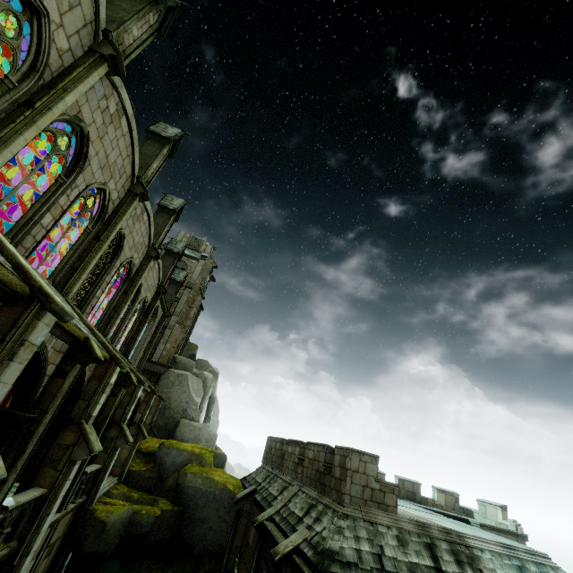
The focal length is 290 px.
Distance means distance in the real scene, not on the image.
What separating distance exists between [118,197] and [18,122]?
252 inches

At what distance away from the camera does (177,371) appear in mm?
29562

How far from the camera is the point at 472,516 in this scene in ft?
82.1

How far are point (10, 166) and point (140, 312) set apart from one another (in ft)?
48.2

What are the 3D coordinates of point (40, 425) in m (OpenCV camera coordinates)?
(-6.13, 3.47, 7.14)

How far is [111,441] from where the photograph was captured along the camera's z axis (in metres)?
14.3

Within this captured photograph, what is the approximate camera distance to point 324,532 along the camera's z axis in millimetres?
9820

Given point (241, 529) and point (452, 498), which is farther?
point (452, 498)

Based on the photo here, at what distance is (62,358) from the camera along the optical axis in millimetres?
7820

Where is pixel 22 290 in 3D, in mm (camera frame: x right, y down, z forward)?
(-4803, 73, 5219)

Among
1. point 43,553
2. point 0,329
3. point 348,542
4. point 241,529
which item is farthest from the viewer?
point 241,529

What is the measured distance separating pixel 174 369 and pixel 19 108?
27478mm

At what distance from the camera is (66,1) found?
742 cm

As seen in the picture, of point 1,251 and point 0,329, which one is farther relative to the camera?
point 1,251

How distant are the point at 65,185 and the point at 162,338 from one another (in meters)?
24.0

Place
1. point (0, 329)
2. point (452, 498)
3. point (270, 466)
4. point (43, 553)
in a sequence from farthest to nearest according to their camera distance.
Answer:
point (452, 498) → point (270, 466) → point (43, 553) → point (0, 329)

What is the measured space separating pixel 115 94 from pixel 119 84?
380 millimetres

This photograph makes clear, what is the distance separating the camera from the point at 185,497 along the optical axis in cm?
1900

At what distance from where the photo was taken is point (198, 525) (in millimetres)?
18406

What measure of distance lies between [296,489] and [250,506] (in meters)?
4.64

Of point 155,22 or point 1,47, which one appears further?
point 155,22

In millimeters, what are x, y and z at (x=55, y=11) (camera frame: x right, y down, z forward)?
(-5822, -6926, 7207)

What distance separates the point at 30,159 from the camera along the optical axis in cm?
2250
